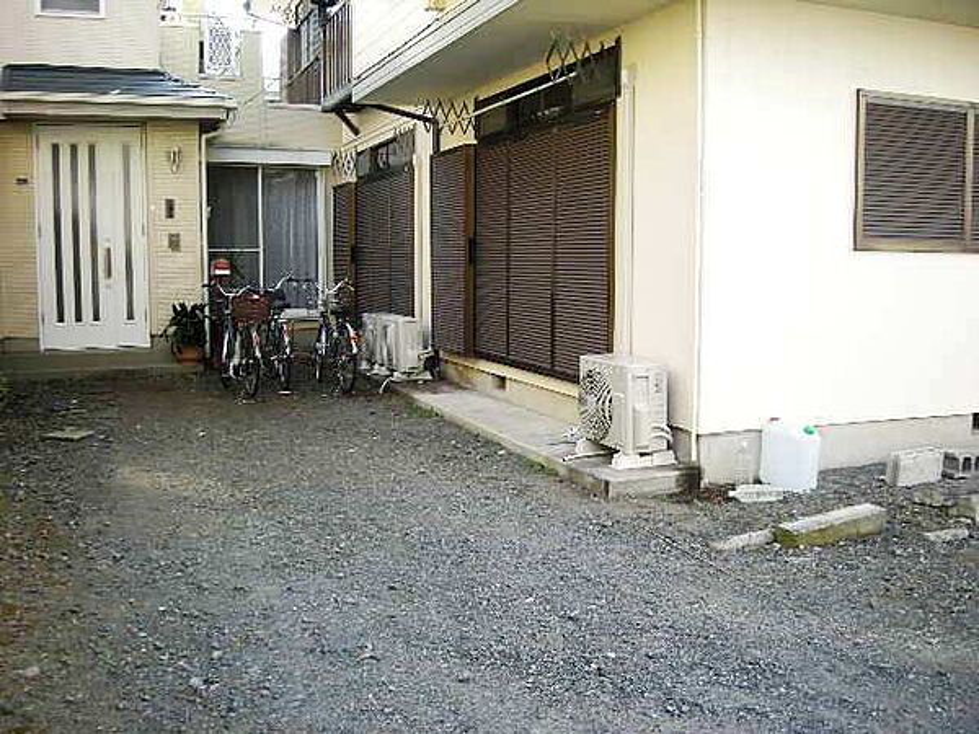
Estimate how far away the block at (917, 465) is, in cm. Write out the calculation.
Endpoints: (885, 471), (943, 464)
Real span ≈ 35.4 cm
Span in pixels = √((943 - 885)² + (471 - 464)²) = 58 px
Focal length ≈ 990 px
Distance from the camera = focal length × real span / span in pixels = 990 × 35.4 / 58 = 604.2 cm
